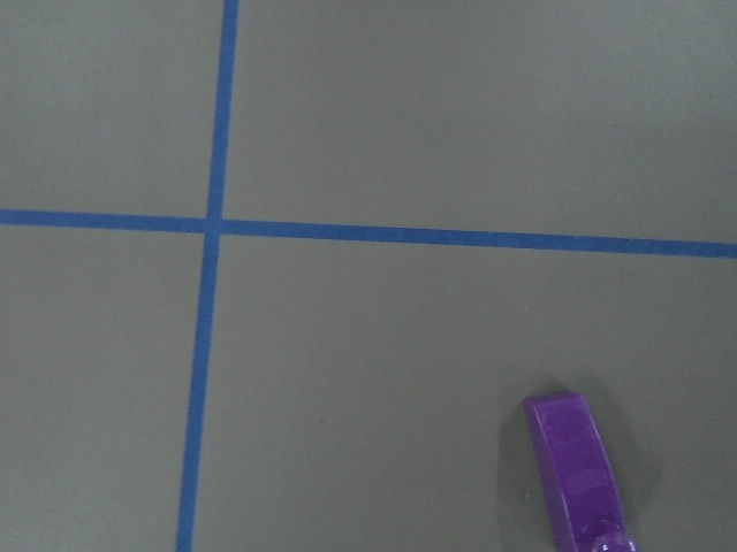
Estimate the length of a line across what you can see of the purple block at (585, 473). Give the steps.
Physical size: about 4.0 cm
Edges: (542, 484), (609, 468)
Apparent size = sqrt((609 - 542)^2 + (484 - 468)^2) = 69 px
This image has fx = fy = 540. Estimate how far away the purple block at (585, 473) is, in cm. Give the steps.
Depth = focal length * physical size / apparent size = 540 * 4.0 / 69 = 31.3 cm
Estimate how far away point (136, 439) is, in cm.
32.8
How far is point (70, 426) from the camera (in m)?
0.328
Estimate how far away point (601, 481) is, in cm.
30.4
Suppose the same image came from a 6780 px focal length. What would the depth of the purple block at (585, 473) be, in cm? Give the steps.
Depth = focal length * physical size / apparent size = 6780 * 4.0 / 69 = 393.0 cm
